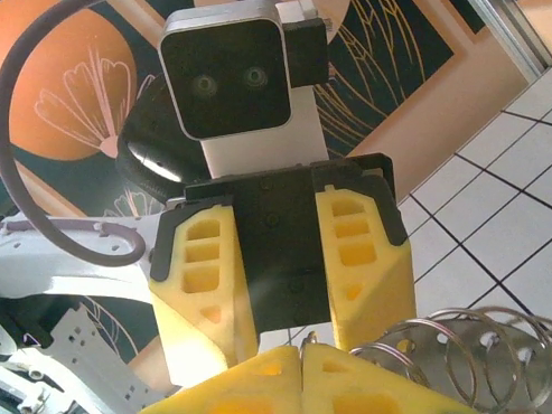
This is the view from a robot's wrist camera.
(1) Depth order question: does point (296, 91) come after point (404, 304) going away from the camera?
Solution: yes
(2) Seen from the camera, which is farther off, point (482, 10) or point (302, 138)? Reply in plain English.
Solution: Looking at point (482, 10) and point (302, 138), the one further back is point (482, 10).
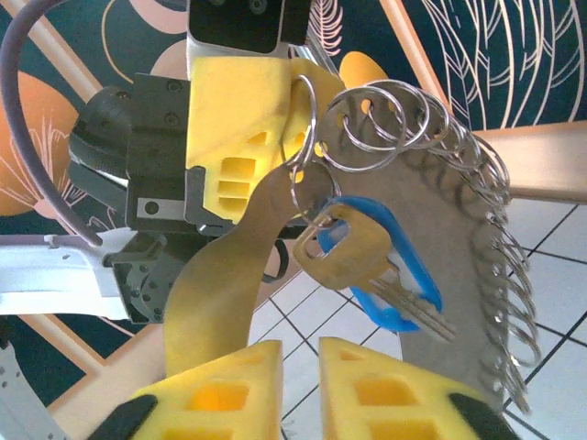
(3) Depth order question: does the keys at pixel (348, 252) come after point (334, 69) going away from the camera?
Solution: no
(4) Seen from the camera, which is farther off, point (60, 104) or point (578, 131)? Reply in plain English.
Solution: Looking at point (60, 104) and point (578, 131), the one further back is point (60, 104).
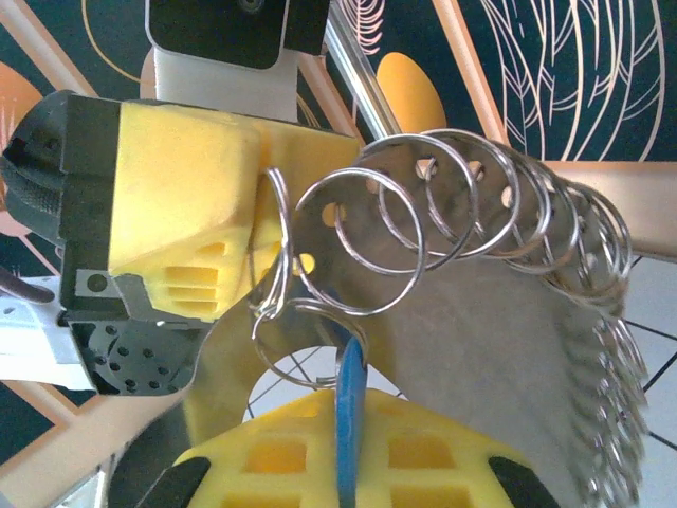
(5) Depth order question: does point (87, 167) come after point (286, 410) going away from the camera?
Solution: yes
(6) Seen from the camera, which is farther off, point (495, 25) or point (282, 186)? Reply in plain English.
Solution: Looking at point (495, 25) and point (282, 186), the one further back is point (495, 25).
